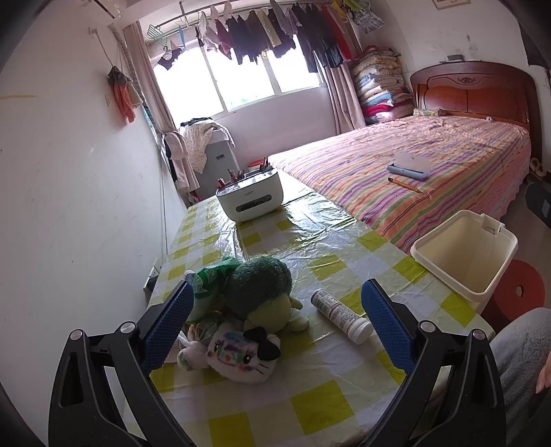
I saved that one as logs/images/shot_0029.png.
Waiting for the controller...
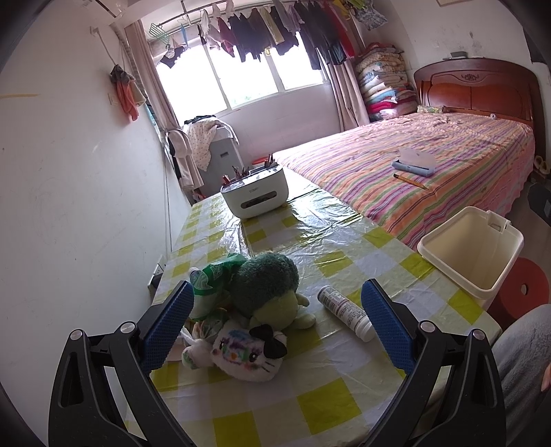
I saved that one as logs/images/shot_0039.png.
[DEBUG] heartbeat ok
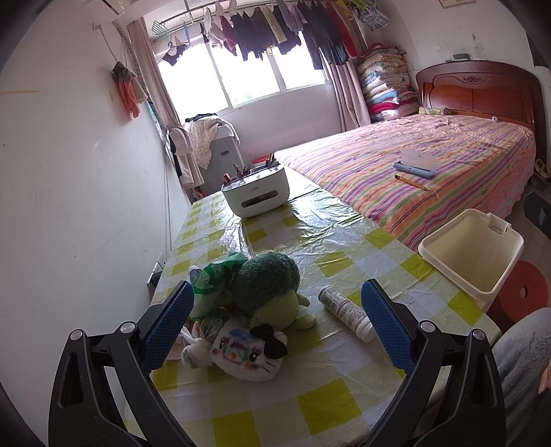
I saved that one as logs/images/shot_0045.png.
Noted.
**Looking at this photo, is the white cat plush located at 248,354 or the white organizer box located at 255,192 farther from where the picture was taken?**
the white organizer box

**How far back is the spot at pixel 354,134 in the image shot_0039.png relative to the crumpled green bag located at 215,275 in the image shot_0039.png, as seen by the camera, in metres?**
roughly 1.085 metres

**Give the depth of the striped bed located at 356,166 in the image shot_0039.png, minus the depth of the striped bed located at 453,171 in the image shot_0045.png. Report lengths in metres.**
0.285 metres

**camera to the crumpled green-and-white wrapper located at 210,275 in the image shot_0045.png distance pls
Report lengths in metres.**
roughly 0.227 metres

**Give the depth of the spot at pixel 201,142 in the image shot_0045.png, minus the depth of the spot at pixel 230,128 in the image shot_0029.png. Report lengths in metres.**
-0.592 metres

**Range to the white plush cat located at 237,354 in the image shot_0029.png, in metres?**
roughly 0.216 metres

